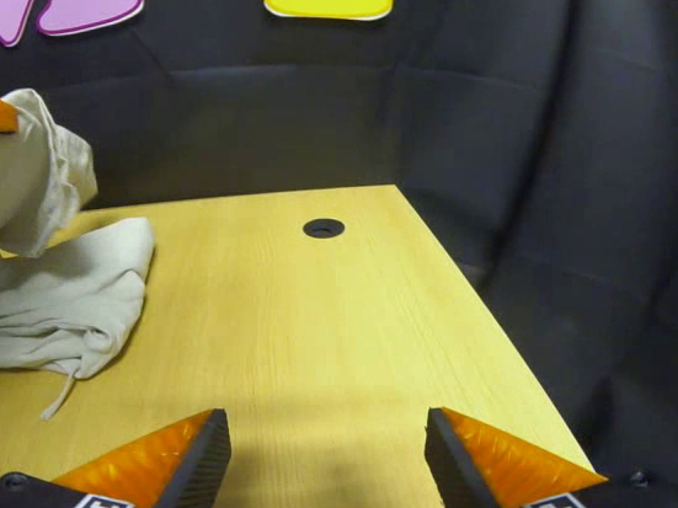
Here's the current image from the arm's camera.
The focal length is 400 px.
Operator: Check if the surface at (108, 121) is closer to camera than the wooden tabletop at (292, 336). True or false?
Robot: False.
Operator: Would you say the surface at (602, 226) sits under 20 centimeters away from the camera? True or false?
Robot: False.
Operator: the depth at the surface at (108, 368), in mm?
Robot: 299 millimeters.
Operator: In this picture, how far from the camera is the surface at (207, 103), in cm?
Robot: 48.1 centimeters.
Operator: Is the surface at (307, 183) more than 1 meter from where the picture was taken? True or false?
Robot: False.
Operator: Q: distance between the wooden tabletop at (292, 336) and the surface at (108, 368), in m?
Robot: 0.176 meters.
